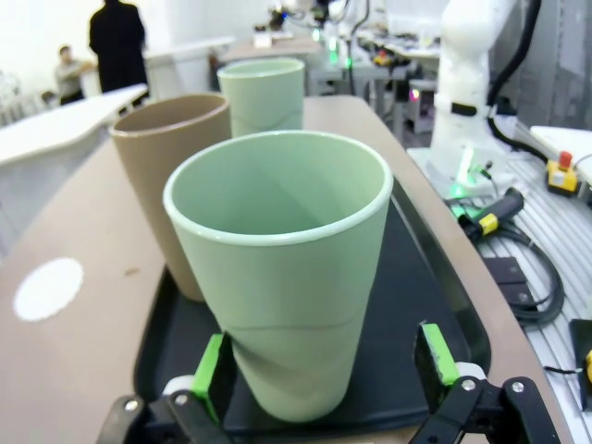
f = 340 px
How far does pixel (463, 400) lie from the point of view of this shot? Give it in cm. 7.9
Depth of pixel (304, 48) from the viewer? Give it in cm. 176.6
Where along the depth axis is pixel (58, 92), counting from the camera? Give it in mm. 3253
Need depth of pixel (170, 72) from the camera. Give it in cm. 321.5
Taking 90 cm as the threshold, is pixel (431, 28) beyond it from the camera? yes
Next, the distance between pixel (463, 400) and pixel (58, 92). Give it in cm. 471.8
